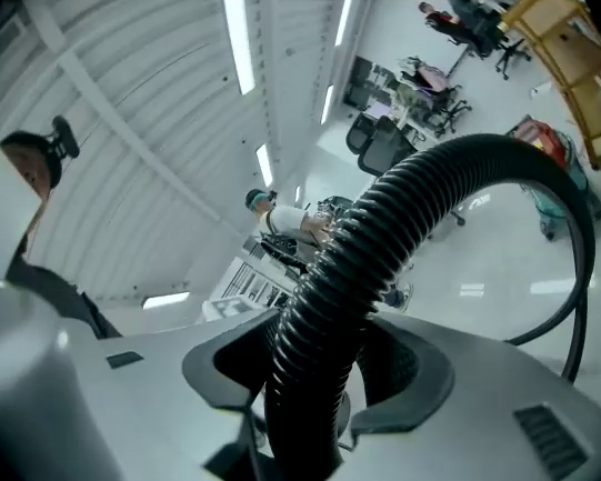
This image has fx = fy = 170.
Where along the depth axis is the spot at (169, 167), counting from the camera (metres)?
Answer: 1.763
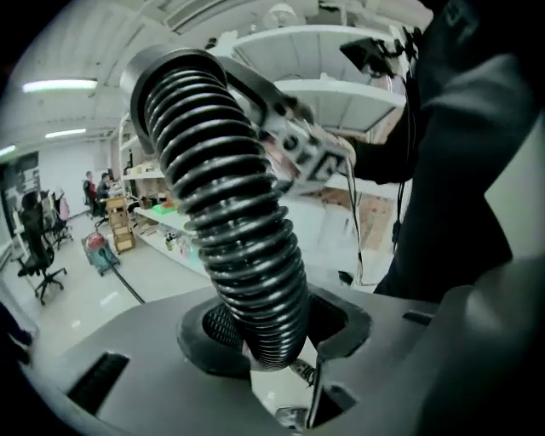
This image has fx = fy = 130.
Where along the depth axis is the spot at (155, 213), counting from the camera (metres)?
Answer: 1.177
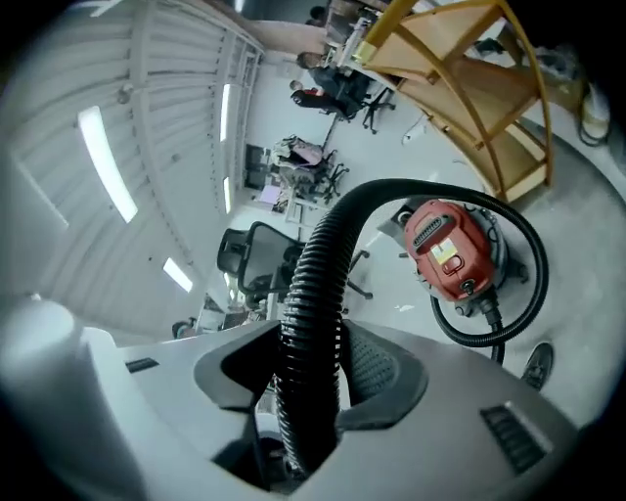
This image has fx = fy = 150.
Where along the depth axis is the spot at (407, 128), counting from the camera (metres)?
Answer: 1.027
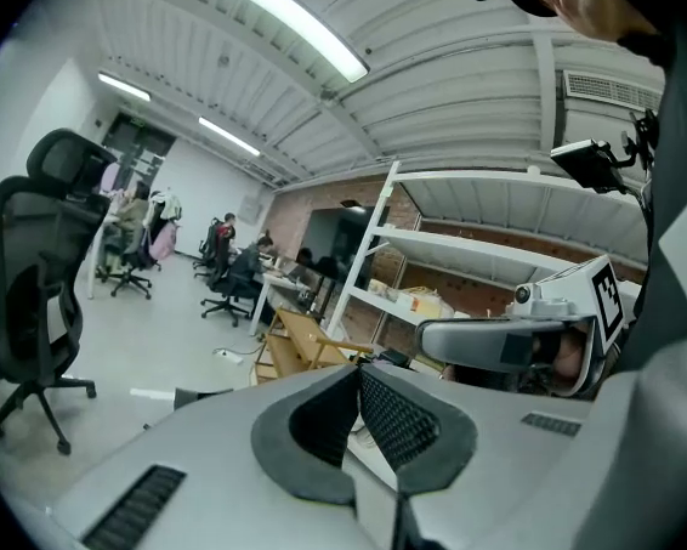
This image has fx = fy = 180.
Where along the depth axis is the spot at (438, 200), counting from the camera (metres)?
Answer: 1.287
